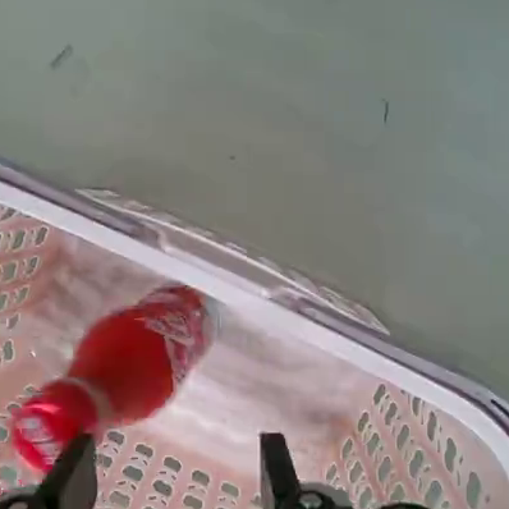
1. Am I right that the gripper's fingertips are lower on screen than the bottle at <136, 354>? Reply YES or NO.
YES
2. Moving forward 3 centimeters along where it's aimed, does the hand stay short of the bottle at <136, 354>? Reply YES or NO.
YES
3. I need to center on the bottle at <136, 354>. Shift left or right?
left
